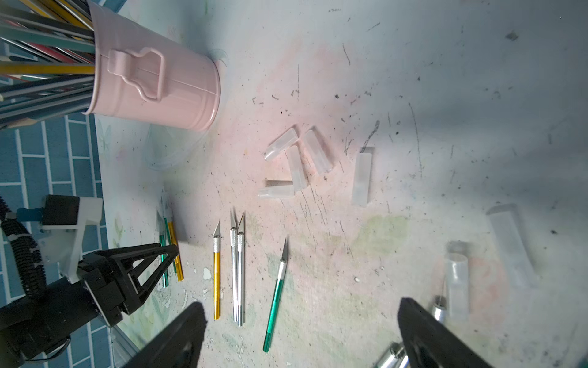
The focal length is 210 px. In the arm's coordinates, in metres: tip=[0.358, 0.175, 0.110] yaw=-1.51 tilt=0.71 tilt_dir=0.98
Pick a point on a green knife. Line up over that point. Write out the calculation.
Green knife: at (284, 252)
Spot straight below the gripper: (364, 249)
Error right in the image ≈ -0.083 m
Error up in the image ≈ -0.018 m
Image right, in the arm's axes = (cos(yaw), sin(yaw)) = (cos(-1.51), sin(-1.51)) = (0.061, -0.998)
Image up, in the arm's axes = (-sin(yaw), cos(yaw)) = (0.998, 0.061)
Move = error right × image right + error up × image up = -0.083 × (0.061, -0.998) + (-0.018) × (0.998, 0.061) = (-0.023, 0.082) m
Goal = tip + move = (0.358, 0.175) + (-0.023, 0.082) = (0.335, 0.257) m
Length of the move = √((-0.023)² + 0.082²) = 0.085 m
Lined up already (within 0.02 m)? 0.085 ≥ 0.02, so no
